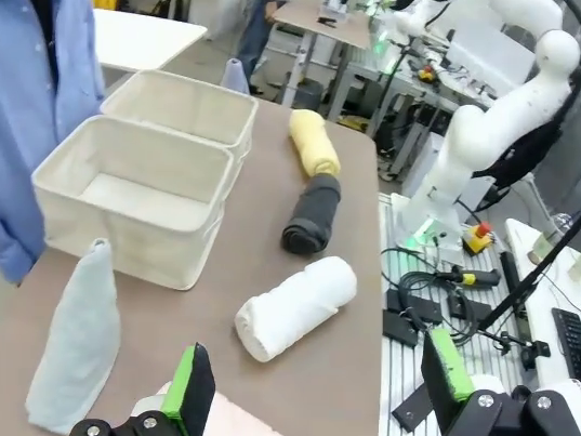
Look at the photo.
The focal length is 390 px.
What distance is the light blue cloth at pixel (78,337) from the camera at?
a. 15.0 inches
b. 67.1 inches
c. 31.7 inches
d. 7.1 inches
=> a.
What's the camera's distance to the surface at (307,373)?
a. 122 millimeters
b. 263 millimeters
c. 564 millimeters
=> c.
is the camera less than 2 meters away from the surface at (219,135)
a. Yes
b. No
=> a.
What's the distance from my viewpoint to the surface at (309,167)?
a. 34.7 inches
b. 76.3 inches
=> a.
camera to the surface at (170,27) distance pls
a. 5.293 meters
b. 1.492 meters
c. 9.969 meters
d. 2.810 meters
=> b.
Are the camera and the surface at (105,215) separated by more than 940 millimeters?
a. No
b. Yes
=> a.
